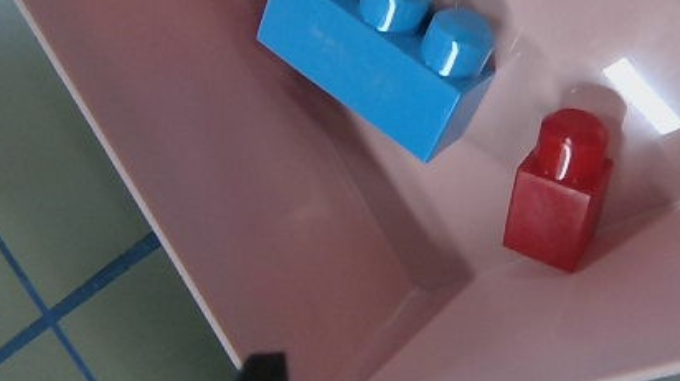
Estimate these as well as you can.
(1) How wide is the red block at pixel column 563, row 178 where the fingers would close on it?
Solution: The red block at pixel column 563, row 178: about 3.5 centimeters.
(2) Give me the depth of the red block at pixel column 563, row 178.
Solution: It's 29.3 centimeters away.
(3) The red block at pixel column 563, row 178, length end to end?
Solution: close to 6.2 centimeters
